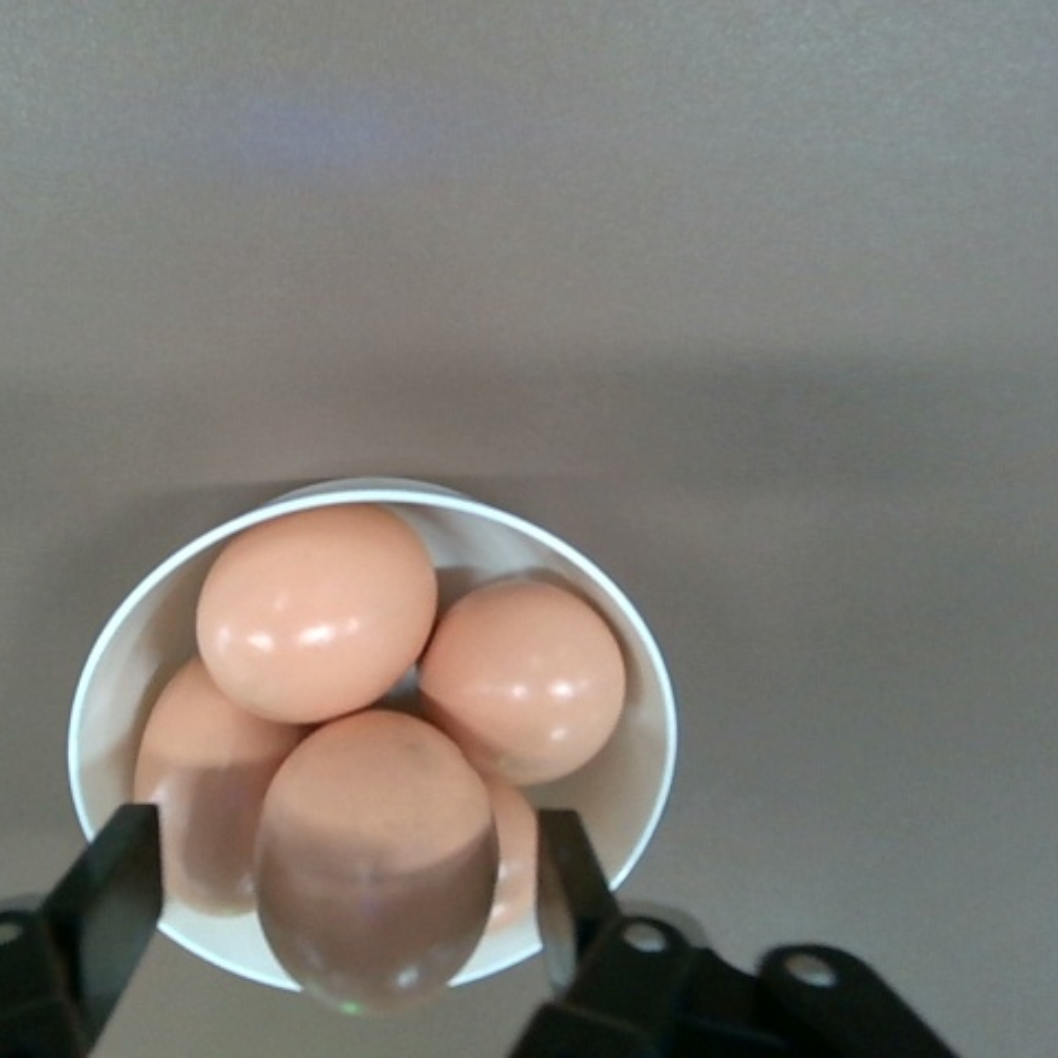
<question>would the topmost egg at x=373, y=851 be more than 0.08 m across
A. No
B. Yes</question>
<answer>A. No</answer>
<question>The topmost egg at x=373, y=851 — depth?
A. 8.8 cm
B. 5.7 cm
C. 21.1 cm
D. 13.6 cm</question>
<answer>D. 13.6 cm</answer>
